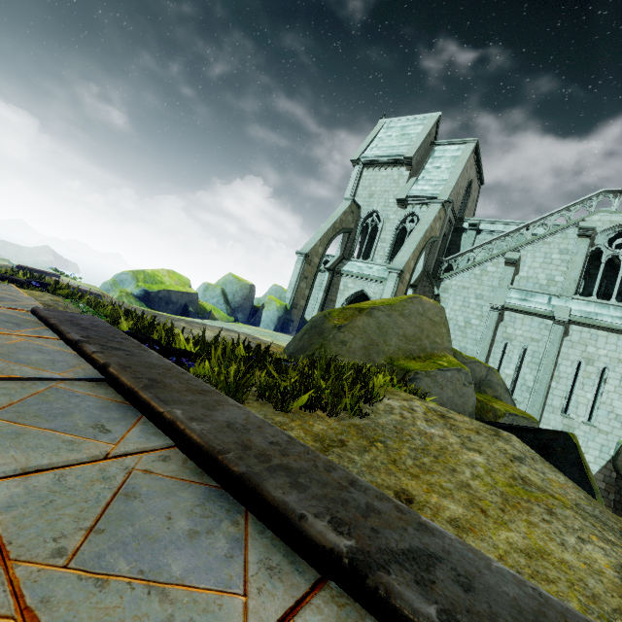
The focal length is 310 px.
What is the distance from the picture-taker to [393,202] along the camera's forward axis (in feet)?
80.4

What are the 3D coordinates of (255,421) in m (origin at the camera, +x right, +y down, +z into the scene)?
(-0.42, 0.83, 2.33)

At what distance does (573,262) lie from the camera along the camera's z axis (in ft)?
58.6

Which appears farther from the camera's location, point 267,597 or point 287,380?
point 287,380

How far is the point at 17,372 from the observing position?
210 centimetres

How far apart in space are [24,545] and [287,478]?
1045 mm

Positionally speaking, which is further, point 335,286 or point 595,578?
point 335,286

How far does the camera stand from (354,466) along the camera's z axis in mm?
2607

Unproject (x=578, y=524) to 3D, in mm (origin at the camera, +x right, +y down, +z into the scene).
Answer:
(2139, 1704, 2484)

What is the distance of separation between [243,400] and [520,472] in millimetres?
2883

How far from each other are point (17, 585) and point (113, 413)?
1.22 meters

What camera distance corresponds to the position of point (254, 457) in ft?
5.85

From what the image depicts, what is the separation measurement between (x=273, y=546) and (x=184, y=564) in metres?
0.38

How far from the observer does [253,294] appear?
19531mm

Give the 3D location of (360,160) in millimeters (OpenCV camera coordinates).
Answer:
(4177, -12779, 26469)

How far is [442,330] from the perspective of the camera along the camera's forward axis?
10109 mm

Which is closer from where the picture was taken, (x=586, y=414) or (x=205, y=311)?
(x=205, y=311)

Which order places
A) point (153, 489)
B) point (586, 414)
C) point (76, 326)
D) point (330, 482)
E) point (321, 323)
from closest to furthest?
point (153, 489) < point (330, 482) < point (76, 326) < point (321, 323) < point (586, 414)

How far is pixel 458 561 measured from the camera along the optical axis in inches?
56.2

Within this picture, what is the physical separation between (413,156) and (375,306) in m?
19.1

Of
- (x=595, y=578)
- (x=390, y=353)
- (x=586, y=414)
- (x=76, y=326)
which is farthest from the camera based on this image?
(x=586, y=414)

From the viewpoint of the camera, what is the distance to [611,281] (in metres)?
21.8

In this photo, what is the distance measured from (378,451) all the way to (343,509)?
5.00 feet
